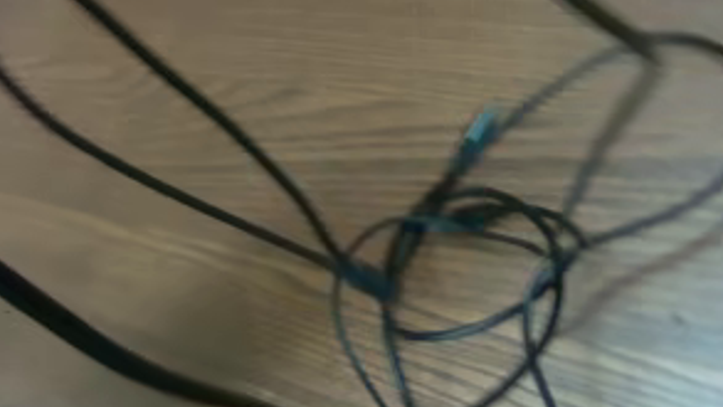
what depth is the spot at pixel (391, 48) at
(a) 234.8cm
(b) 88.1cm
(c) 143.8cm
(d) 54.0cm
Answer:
(d)
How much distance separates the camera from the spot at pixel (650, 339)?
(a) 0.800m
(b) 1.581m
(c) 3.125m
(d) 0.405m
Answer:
(d)
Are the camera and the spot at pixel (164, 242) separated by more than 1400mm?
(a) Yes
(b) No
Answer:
(b)
